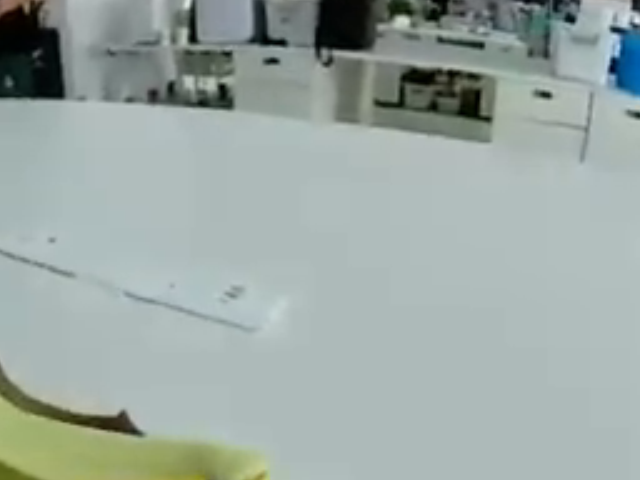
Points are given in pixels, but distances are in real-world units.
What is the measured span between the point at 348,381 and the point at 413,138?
58.7cm

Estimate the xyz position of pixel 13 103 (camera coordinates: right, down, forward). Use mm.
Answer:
(-719, -330, 1079)

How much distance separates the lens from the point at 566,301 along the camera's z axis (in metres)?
0.416

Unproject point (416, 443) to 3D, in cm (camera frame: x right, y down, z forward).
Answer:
(5.7, 11.2, 27.7)

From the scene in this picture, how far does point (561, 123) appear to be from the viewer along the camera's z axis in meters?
1.947

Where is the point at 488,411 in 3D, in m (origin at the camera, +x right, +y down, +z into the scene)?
(0.106, 0.103, 0.301)

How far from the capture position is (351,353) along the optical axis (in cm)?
34.7

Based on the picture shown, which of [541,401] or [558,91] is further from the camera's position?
[558,91]

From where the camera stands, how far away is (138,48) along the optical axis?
8.461 feet

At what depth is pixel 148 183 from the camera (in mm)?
608

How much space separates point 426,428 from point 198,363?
148 mm

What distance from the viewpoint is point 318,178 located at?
2.129ft

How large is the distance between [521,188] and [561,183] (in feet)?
0.261

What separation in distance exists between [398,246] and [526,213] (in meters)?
0.195

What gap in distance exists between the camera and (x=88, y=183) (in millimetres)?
607

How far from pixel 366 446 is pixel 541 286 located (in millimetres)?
245

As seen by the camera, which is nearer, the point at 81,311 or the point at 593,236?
the point at 81,311

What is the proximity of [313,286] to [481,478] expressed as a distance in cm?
21.3

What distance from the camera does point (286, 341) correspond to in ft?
1.166

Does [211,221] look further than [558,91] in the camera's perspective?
No

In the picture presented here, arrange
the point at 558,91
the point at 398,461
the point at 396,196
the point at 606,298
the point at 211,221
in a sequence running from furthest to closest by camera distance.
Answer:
1. the point at 558,91
2. the point at 396,196
3. the point at 211,221
4. the point at 606,298
5. the point at 398,461

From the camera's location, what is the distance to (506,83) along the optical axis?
199.0 centimetres

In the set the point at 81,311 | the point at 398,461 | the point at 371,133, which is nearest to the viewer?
the point at 398,461
